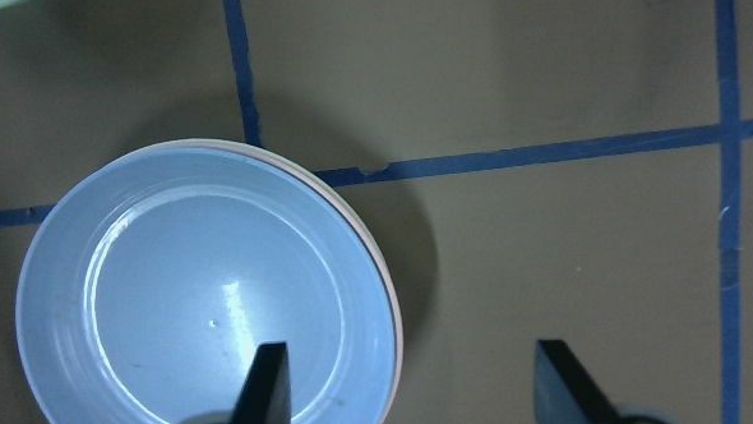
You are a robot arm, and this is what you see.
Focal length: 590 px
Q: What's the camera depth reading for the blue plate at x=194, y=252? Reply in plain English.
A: Depth: 33.1 cm.
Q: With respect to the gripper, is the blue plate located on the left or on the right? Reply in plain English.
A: My answer: left.
